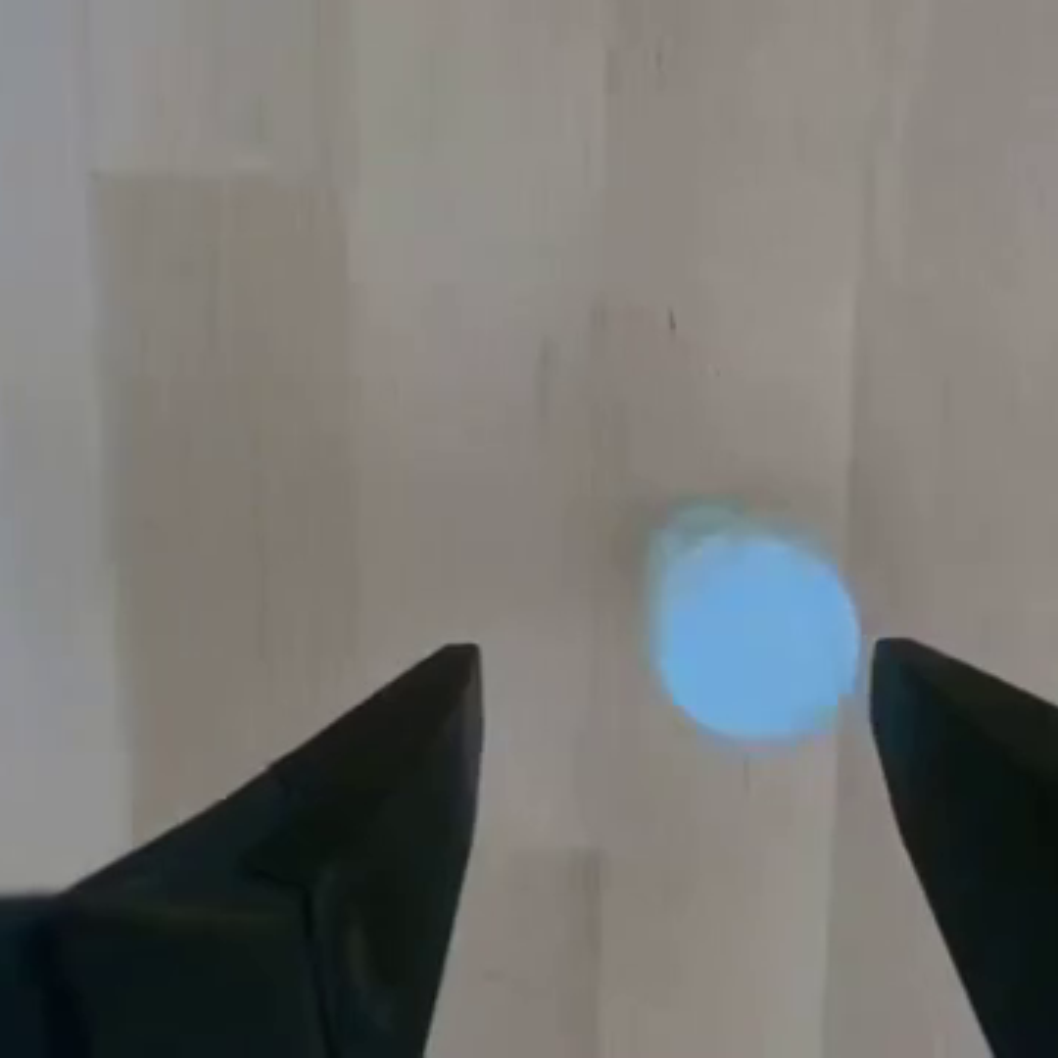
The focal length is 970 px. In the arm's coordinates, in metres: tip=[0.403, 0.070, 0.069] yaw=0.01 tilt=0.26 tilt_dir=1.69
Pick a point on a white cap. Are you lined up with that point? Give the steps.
White cap: pixel (756, 636)
Going straight down, the gripper lands at: (681, 652)
Error right in the image: about 0.010 m
Error up in the image: about 0.002 m
Image right, in the arm's axes = (cos(yaw), sin(yaw)) = (cos(0.01), sin(0.01)) = (1.000, 0.010)
Image up, in the arm's axes = (-sin(yaw), cos(yaw)) = (-0.010, 1.000)
Move = error right * image right + error up * image up = 0.010 * (1.000, 0.010) + 0.002 * (-0.010, 1.000) = (0.010, 0.002) m
New position = tip + move = (0.403, 0.070) + (0.010, 0.002) = (0.413, 0.072) m
Distance to move = sqrt(0.010^2 + 0.002^2) = 0.010 m
Lined up (within 0.02 m)? 0.010 < 0.02, so yes
